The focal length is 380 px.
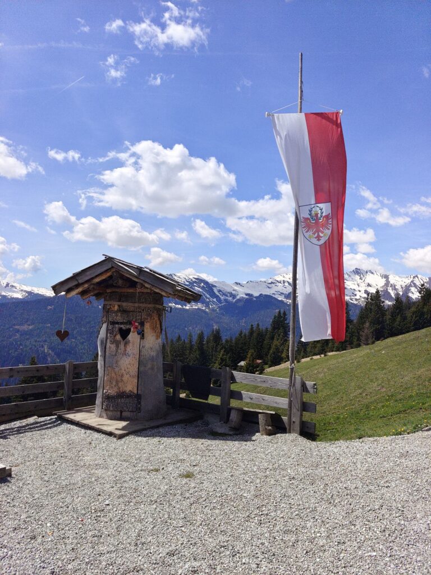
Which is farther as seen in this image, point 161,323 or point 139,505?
point 161,323

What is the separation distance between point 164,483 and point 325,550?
125 inches

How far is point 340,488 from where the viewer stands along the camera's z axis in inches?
252

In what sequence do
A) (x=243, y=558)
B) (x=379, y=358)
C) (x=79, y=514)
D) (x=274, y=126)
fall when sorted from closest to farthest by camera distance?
(x=243, y=558)
(x=79, y=514)
(x=274, y=126)
(x=379, y=358)

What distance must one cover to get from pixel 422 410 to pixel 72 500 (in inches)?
617

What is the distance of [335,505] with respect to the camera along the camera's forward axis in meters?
5.78

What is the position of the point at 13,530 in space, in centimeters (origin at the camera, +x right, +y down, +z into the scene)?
(-285, 342, 532)

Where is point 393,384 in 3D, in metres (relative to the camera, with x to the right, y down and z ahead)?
(12.44, 6.78, 26.44)

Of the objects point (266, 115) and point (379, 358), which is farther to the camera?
point (379, 358)

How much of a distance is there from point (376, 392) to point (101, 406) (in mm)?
20819

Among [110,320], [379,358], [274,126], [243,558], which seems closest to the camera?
[243,558]

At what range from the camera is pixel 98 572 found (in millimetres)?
4422

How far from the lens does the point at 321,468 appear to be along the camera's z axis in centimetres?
735

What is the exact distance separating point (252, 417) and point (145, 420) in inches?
127

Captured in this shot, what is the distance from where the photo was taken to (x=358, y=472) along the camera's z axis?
278 inches

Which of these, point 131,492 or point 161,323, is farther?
point 161,323

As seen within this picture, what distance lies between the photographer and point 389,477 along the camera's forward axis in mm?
6801

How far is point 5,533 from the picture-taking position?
5.22m

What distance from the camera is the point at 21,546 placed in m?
4.92

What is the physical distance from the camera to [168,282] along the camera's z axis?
36.4 feet

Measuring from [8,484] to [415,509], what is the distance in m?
6.87

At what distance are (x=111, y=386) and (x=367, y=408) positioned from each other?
16624 mm

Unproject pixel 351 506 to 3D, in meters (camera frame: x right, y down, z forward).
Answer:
(2.06, 3.32, 5.72)
